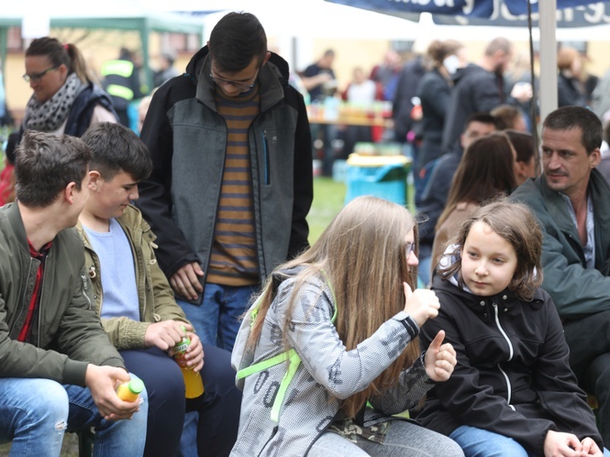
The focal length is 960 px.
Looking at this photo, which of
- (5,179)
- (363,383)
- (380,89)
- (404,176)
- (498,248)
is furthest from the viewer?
(380,89)

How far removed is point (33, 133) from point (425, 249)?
12.0ft

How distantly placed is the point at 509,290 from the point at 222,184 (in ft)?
4.32

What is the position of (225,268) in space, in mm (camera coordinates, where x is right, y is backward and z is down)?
(-340, -4088, 172)

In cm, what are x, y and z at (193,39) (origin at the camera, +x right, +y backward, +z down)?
(-298, -2553, -503)

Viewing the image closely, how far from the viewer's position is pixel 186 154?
4.04 metres

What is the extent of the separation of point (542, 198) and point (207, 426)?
1778 mm

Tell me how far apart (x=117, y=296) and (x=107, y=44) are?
61.3 ft

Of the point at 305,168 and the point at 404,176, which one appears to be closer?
the point at 305,168

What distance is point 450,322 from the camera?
11.3 feet

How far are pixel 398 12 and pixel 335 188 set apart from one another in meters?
9.56

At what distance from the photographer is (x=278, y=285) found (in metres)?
3.12

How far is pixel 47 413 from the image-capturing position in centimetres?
308

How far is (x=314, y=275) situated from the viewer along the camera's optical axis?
306cm

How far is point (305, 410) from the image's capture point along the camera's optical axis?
9.91 feet

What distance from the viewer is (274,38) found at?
19.7m

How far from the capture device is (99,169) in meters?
3.71

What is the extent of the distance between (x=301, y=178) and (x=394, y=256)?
1.30 meters

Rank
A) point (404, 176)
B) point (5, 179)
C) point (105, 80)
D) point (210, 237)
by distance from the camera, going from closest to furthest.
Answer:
point (210, 237)
point (5, 179)
point (404, 176)
point (105, 80)

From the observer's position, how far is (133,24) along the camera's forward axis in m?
15.3

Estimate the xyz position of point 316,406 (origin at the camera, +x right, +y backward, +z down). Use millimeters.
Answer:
(38, -3037, 565)

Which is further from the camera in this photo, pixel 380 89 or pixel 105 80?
pixel 380 89

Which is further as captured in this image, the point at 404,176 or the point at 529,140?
the point at 404,176
